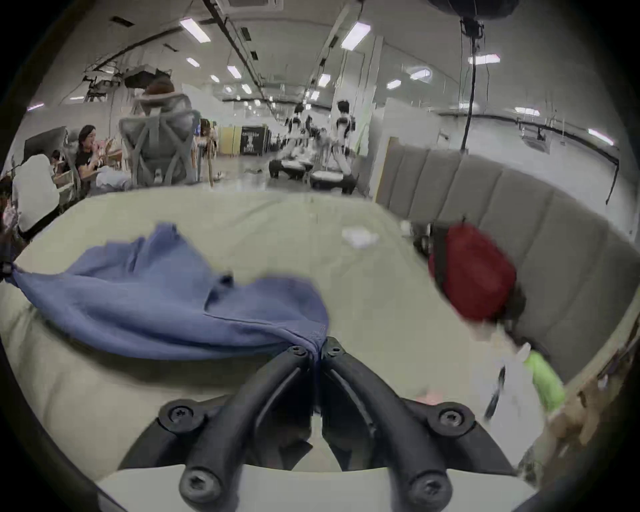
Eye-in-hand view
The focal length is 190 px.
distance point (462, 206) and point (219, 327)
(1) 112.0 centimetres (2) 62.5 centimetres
2
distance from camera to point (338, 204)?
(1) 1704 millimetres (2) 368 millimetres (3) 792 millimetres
3
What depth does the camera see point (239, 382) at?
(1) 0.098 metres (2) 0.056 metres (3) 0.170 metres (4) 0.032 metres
3
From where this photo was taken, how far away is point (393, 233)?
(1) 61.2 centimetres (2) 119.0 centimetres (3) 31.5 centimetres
1
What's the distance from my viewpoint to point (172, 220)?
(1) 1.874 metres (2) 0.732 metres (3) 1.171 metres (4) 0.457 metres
4
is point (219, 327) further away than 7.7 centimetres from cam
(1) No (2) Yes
2
